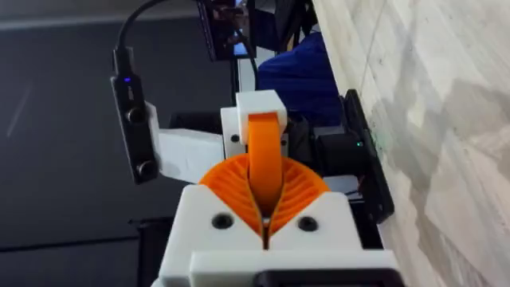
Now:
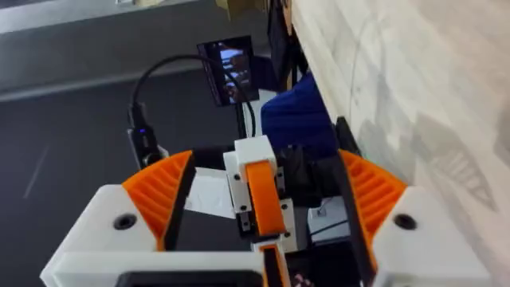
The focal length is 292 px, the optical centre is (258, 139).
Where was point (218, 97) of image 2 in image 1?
[213, 51]
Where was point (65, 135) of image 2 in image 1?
[48, 77]
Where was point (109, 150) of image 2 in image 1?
[95, 96]
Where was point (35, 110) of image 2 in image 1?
[14, 46]
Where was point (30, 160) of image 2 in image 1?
[10, 100]
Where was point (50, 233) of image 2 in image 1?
[32, 176]
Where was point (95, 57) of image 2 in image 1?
out of view
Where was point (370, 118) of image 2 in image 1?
[388, 95]
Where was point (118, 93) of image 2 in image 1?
[106, 36]
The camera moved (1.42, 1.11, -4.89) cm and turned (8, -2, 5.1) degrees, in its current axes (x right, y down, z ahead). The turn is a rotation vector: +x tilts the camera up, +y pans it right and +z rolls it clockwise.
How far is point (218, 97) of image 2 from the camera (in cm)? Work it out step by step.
Same point in image 1: (213, 51)
Lens distortion: small
Corrected for the turn = (213, 51) rotated by (-8, 2, -5.1) degrees = (219, 98)
Disparity in x = 219 - 218 = 1 px, too small to triangulate
Estimated depth ≈ 231.2 cm
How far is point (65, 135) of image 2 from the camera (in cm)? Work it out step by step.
Same point in image 1: (48, 77)
Lens distortion: small
Corrected for the turn = (48, 77) rotated by (-8, 2, -5.1) degrees = (63, 137)
Disparity in x = 63 - 65 = -2 px, too small to triangulate
Estimated depth ≈ 259.4 cm
